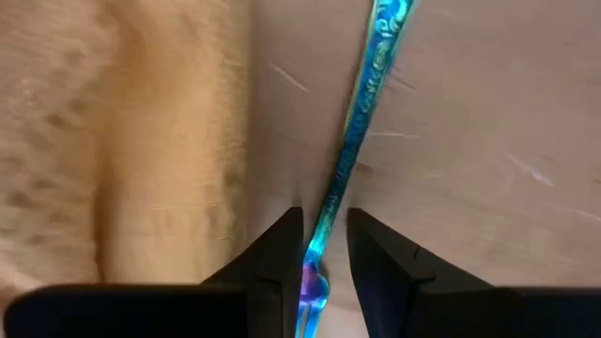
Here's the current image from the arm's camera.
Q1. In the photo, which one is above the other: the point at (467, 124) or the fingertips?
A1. the point at (467, 124)

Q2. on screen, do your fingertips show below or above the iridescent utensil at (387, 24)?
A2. below

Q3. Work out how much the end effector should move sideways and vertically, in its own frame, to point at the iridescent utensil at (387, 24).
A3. 1.7cm right, 6.5cm up

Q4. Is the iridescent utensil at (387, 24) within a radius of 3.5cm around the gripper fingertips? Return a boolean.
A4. false

